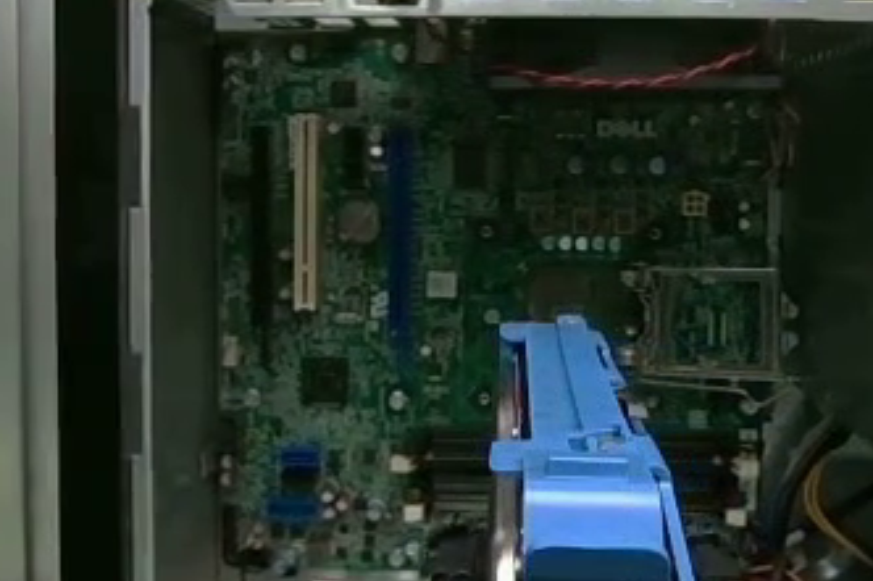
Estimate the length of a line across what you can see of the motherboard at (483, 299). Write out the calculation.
Actual size ≈ 24.6 cm
Opposite edges: (219, 299), (779, 299)
Size in the image = 779 - 219 = 560 px
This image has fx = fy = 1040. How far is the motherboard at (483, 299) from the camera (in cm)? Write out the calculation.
Depth = focal length × actual size / size in the image = 1040 × 24.6 / 560 = 45.7 cm
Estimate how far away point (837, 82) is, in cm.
38.7
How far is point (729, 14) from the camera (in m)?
0.302
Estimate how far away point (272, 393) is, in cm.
46.6
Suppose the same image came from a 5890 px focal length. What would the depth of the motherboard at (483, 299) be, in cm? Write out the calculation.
Depth = focal length × actual size / size in the image = 5890 × 24.6 / 560 = 258.7 cm
